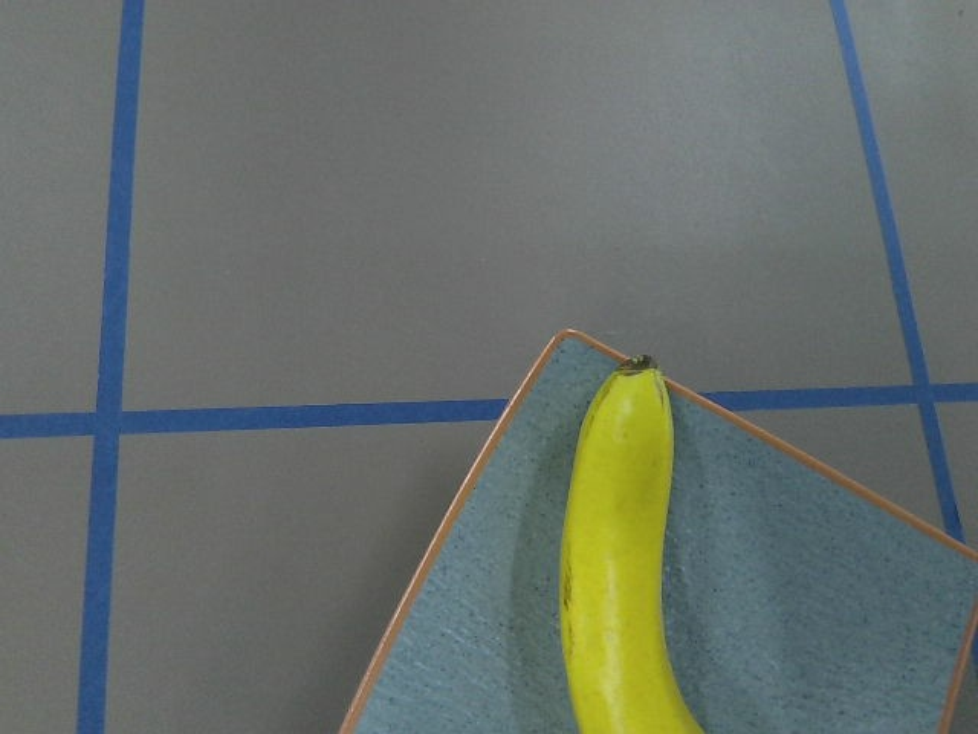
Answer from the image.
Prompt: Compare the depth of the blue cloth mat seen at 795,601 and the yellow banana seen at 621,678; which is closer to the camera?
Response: yellow banana

